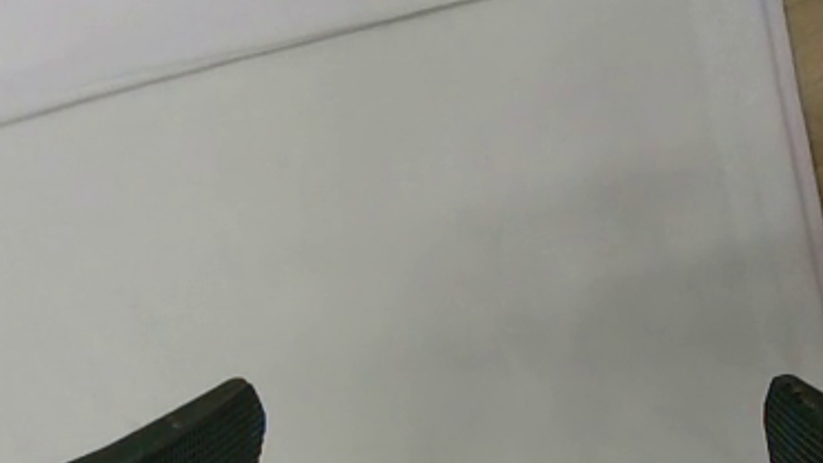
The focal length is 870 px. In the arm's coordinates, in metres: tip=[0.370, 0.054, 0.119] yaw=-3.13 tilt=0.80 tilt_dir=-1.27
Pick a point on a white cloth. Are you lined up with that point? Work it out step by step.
White cloth: at (500, 240)
Going straight down, the gripper lands at: (623, 311)
Error right in the picture: about -0.036 m
Error up in the picture: about 0.019 m
Picture right, in the arm's axes = (cos(yaw), sin(yaw)) = (cos(-3.13), sin(-3.13)) = (-1.000, -0.012)
Picture up, in the arm's axes = (-sin(yaw), cos(yaw)) = (0.012, -1.000)
Move = error right * picture right + error up * picture up = -0.036 * (-1.000, -0.012) + 0.019 * (0.012, -1.000) = (0.036, -0.019) m
Target = tip + move = (0.370, 0.054) + (0.036, -0.019) = (0.406, 0.035) m
Distance to move = sqrt(0.036^2 + (-0.019)^2) = 0.041 m
Lined up (within 0.02 m)? 0.041 >= 0.02, so no
